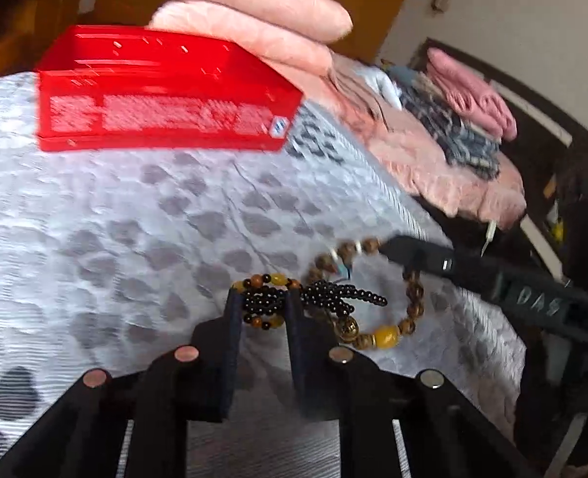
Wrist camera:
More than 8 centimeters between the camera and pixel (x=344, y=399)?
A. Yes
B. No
B
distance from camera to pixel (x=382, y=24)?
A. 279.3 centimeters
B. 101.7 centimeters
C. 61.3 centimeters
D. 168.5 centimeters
A
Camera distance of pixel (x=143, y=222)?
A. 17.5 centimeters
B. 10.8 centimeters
A
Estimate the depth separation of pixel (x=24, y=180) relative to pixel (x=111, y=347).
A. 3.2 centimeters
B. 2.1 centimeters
A
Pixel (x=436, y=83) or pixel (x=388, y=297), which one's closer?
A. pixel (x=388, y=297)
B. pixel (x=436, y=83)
A
